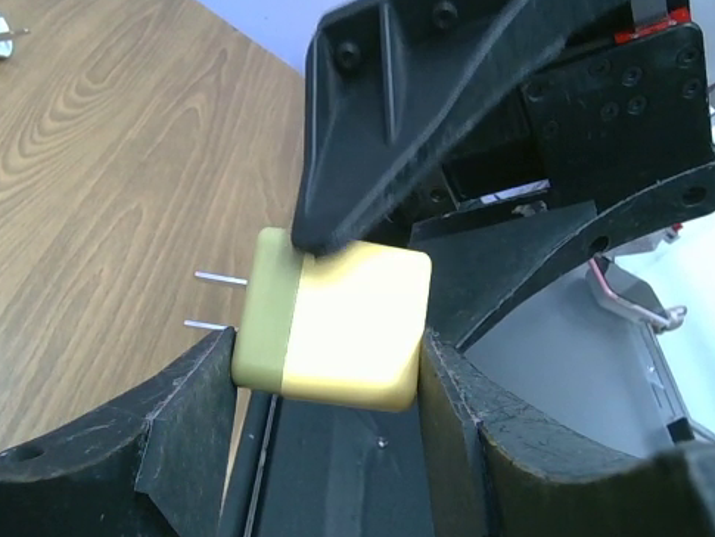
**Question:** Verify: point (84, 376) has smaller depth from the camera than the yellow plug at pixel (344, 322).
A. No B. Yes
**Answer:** A

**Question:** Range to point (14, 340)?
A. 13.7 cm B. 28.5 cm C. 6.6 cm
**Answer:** B

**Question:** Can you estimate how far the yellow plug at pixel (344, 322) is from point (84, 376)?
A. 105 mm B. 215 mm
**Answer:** B

